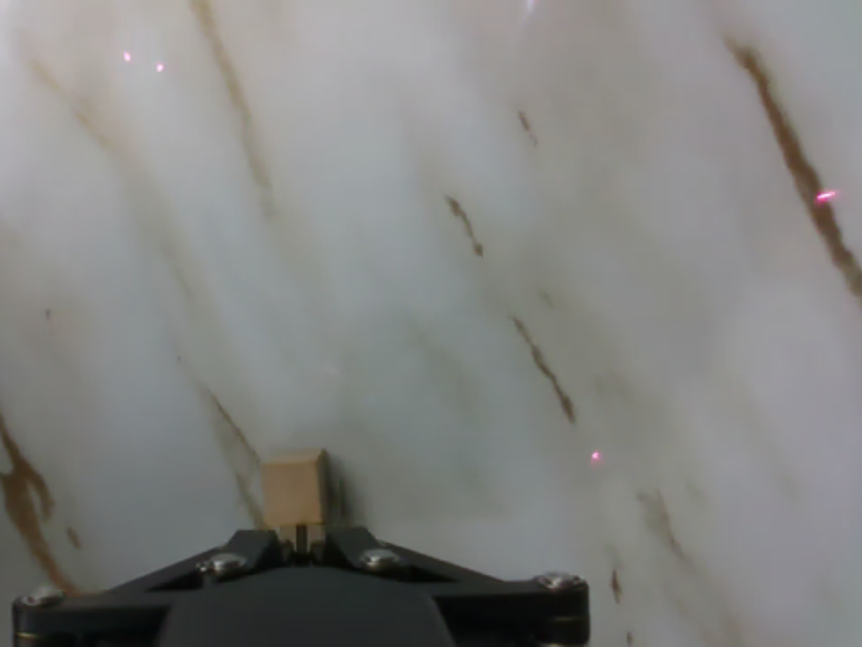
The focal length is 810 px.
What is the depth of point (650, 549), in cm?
25.8
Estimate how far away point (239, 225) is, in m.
0.280
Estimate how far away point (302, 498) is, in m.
0.253
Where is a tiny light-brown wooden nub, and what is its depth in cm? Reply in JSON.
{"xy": [297, 469], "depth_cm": 25.4}
